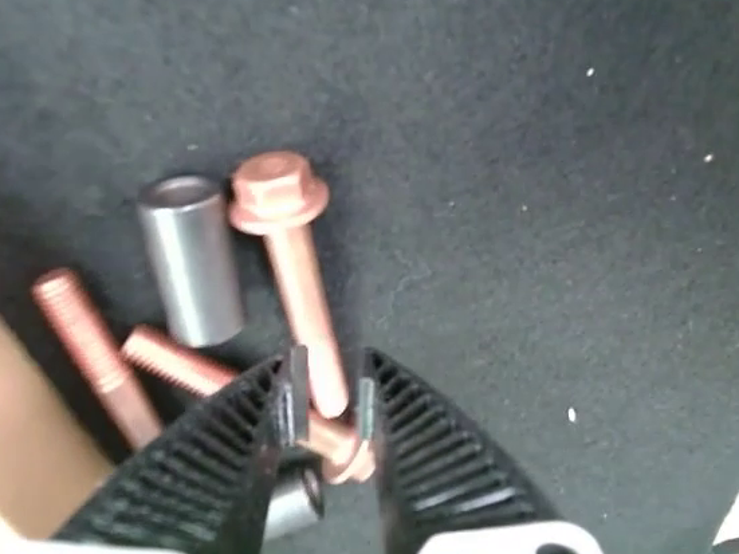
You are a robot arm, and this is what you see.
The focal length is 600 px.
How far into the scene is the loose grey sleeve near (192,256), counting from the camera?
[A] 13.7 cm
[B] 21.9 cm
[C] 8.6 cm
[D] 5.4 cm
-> [A] 13.7 cm
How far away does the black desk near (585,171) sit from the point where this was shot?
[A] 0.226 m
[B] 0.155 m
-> [B] 0.155 m
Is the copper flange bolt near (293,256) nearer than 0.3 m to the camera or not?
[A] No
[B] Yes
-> [B] Yes
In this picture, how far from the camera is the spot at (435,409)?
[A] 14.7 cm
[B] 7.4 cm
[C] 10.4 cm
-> [C] 10.4 cm
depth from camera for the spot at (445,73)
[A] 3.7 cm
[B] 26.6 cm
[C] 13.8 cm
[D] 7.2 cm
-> [C] 13.8 cm
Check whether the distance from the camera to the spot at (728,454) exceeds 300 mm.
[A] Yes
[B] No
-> [B] No
